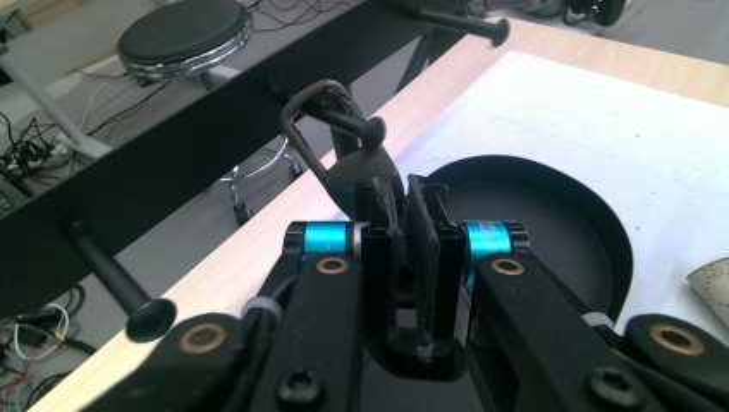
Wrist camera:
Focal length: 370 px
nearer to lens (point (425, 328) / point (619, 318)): Point (425, 328)
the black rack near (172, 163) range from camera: 105 millimetres
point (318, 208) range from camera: 338 millimetres
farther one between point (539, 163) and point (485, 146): Point (485, 146)
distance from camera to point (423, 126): 389 millimetres
